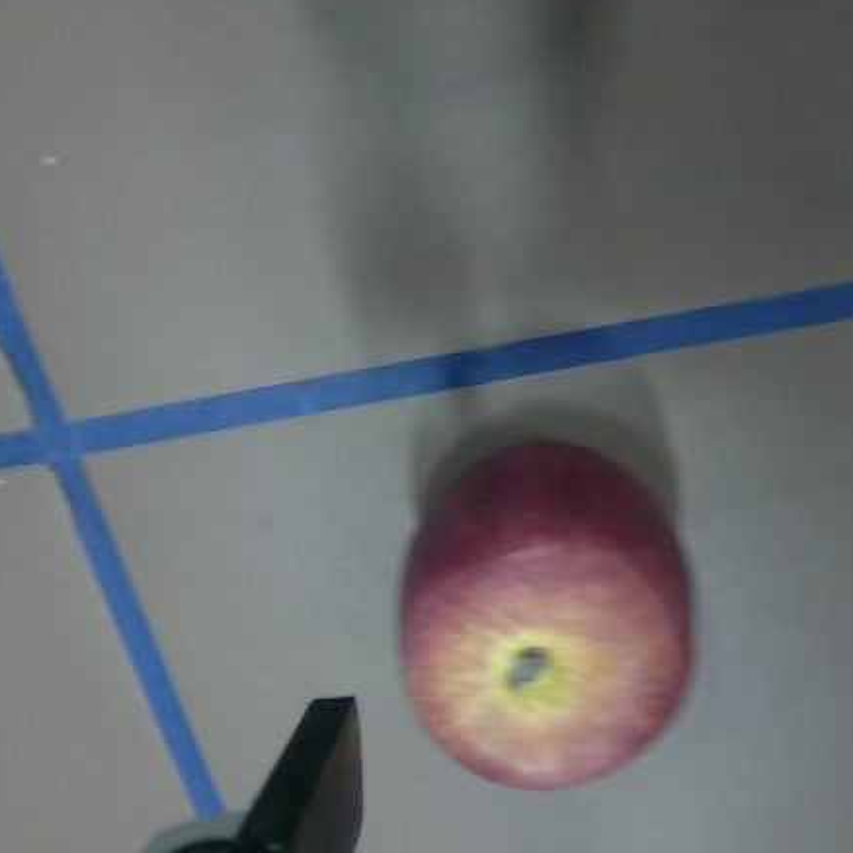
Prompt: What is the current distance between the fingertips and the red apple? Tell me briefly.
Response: Around 1.7 inches, I'd say.

